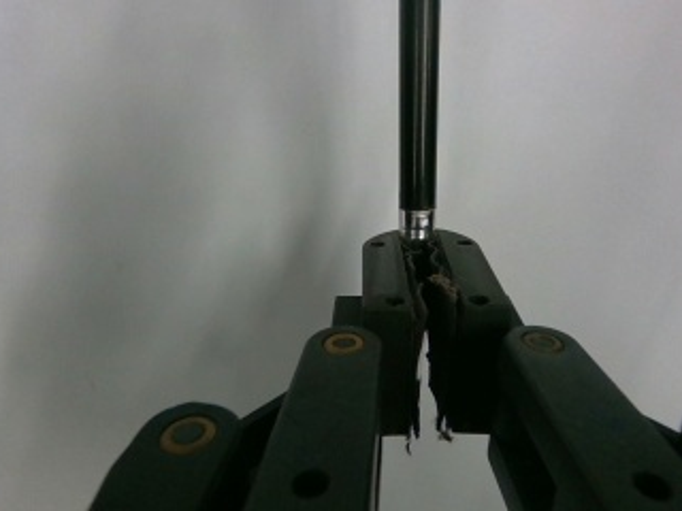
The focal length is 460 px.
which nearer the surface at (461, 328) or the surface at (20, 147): the surface at (461, 328)
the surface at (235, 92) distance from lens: 5 inches
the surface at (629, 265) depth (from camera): 6 inches
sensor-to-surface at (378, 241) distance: 4 inches
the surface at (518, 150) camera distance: 6 inches
